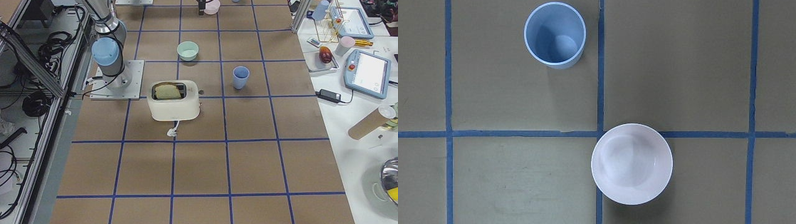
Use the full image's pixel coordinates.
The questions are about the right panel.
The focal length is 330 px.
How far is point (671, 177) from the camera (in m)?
0.529
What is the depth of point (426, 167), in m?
0.529
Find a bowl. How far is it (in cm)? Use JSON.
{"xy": [632, 163], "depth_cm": 52.6}
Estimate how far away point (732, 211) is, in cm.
53.0
